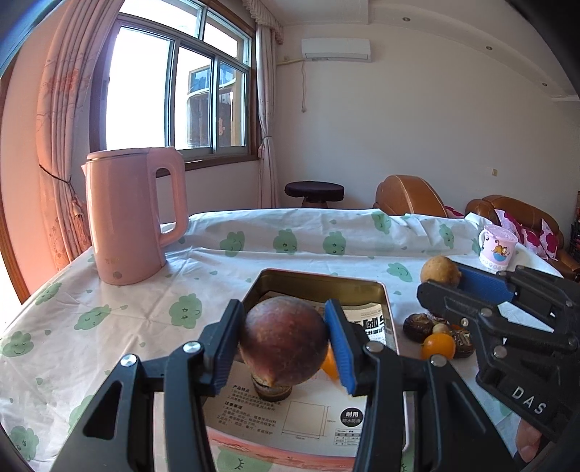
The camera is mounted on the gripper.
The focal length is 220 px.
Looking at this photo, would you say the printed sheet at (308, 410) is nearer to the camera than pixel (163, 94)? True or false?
true

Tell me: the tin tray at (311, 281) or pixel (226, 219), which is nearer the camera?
the tin tray at (311, 281)

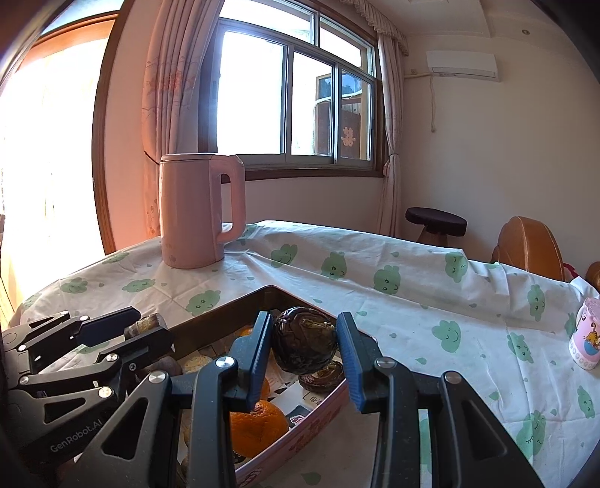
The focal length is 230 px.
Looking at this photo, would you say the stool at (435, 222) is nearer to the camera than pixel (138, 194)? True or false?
false

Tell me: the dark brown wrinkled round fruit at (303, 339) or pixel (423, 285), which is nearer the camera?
the dark brown wrinkled round fruit at (303, 339)

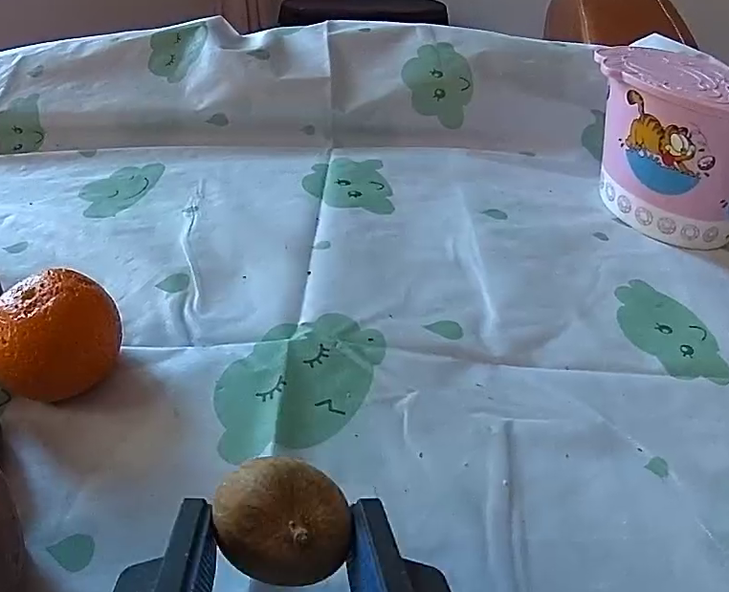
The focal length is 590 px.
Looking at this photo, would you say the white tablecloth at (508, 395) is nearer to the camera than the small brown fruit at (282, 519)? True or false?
false

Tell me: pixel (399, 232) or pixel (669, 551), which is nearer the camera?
pixel (669, 551)

